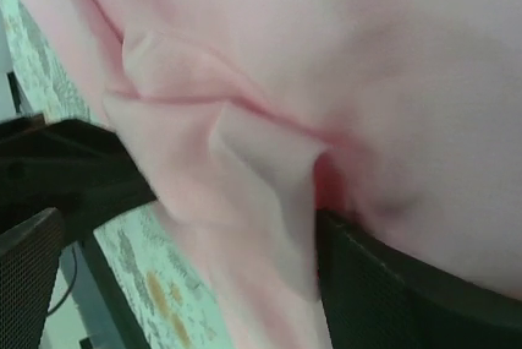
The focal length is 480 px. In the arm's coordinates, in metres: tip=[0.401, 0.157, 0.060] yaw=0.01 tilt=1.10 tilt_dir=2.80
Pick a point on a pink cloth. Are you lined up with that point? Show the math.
Pink cloth: at (258, 16)
Spot straight below the gripper: (296, 181)
Error right in the image ~ -0.021 m
Error up in the image ~ 0.052 m
Image right, in the arm's axes = (cos(yaw), sin(yaw)) = (cos(0.01), sin(0.01)) = (1.000, 0.010)
Image up, in the arm's axes = (-sin(yaw), cos(yaw)) = (-0.010, 1.000)
Move = error right * image right + error up * image up = -0.021 * (1.000, 0.010) + 0.052 * (-0.010, 1.000) = (-0.022, 0.052) m
Goal = tip + move = (0.401, 0.157) + (-0.022, 0.052) = (0.379, 0.209) m
Length of the move = sqrt((-0.022)**2 + 0.052**2) = 0.056 m
Lined up (within 0.02 m)? 0.056 >= 0.02, so no
